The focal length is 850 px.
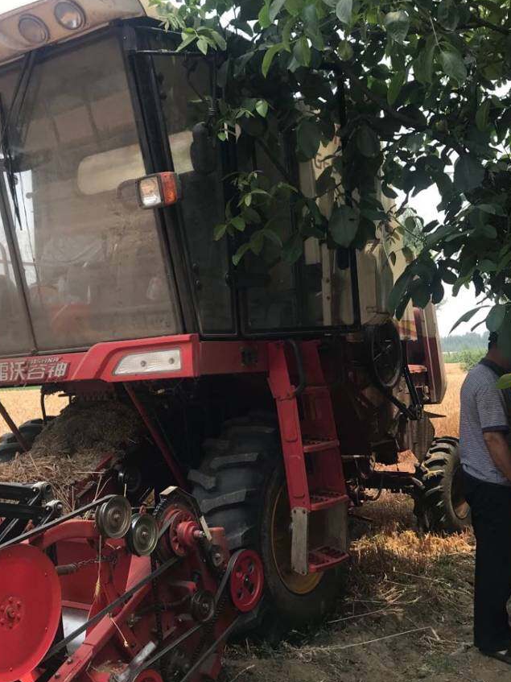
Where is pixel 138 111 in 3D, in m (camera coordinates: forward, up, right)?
(3.88, 1.05, -0.54)

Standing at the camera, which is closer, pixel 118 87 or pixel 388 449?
pixel 118 87

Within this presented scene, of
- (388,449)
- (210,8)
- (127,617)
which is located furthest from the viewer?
(388,449)

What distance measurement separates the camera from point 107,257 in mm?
4128

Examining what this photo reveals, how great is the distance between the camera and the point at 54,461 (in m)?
4.27

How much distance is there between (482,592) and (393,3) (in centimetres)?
276

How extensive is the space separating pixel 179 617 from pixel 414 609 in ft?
6.92

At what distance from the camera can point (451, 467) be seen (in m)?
6.85

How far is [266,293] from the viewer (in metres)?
4.56

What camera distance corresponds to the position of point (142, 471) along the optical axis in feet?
15.3

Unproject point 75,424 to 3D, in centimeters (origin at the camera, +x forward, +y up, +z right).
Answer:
(464, -46, -99)

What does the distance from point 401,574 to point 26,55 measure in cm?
396

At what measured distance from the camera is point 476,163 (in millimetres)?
3651

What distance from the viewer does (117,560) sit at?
130 inches

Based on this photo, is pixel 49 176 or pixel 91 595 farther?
pixel 49 176

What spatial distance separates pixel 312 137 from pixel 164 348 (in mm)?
1189

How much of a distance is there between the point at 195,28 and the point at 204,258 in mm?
1065

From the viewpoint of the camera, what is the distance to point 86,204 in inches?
163

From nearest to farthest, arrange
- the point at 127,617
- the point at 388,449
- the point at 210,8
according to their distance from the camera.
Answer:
the point at 127,617 → the point at 210,8 → the point at 388,449

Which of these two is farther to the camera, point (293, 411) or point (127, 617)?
point (293, 411)

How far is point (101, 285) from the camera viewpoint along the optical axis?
4.16 m

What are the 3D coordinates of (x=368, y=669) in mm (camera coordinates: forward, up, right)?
(4290, -1626, 555)

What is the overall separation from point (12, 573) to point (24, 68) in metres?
2.47
